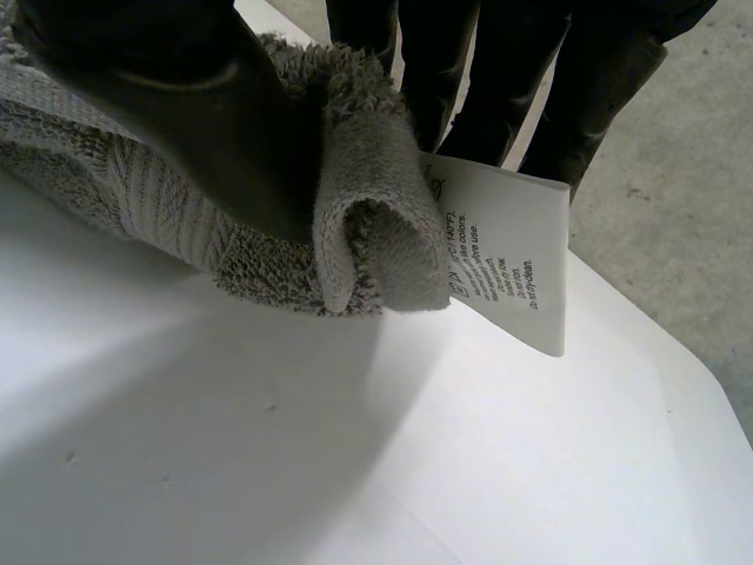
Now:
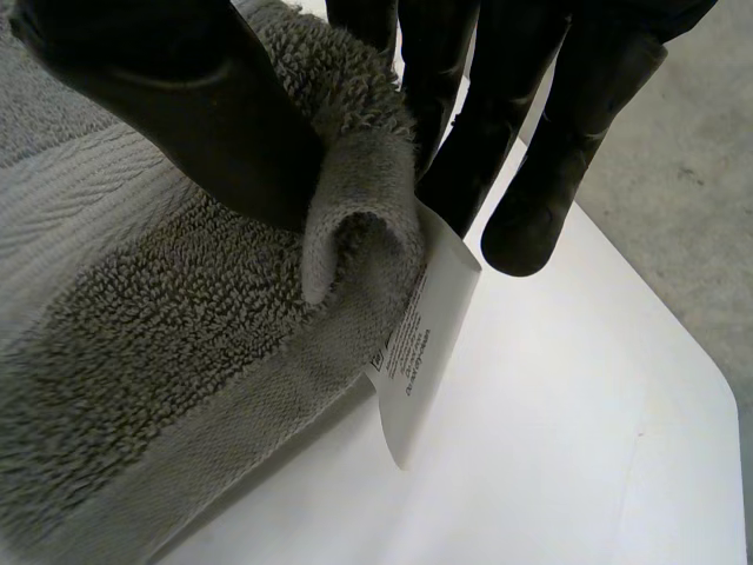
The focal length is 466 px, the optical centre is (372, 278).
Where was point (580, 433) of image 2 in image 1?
[627, 411]
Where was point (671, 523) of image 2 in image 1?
[719, 482]
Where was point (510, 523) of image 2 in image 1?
[610, 485]
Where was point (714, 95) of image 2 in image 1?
[643, 127]
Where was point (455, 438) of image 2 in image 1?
[543, 418]
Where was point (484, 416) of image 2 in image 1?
[555, 399]
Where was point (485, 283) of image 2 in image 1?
hidden
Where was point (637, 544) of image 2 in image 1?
[704, 500]
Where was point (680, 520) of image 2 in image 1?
[725, 480]
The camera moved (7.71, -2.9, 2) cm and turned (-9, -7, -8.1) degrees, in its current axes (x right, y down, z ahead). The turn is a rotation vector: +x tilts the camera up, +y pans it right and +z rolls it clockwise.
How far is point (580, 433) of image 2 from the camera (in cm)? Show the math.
Same point in image 1: (627, 411)
Lens distortion: small
Corrected for the turn = (627, 411) rotated by (9, 7, 8.1) degrees = (677, 381)
Parallax in x = 677 - 580 = 97 px
Pixels from centre = 677 - 372 = 305 px
Depth = (focal length * move right - pixels from centre * move ahead) / parallax = (466 * 7.71 - 305 * 2) / 97 = (3592.86 - 610) / 97 = 2982.86 / 97 = 30.8 cm
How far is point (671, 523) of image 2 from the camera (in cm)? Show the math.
Same point in image 1: (719, 482)
Lens distortion: small
Corrected for the turn = (719, 482) rotated by (9, 7, 8.1) degrees = (759, 466)
Parallax in x = 759 - 671 = 88 px
Pixels from centre = 759 - 372 = 387 px
Depth = (focal length * move right - pixels from centre * move ahead) / parallax = (466 * 7.71 - 387 * 2) / 88 = (3592.86 - 774) / 88 = 2818.86 / 88 = 32.0 cm
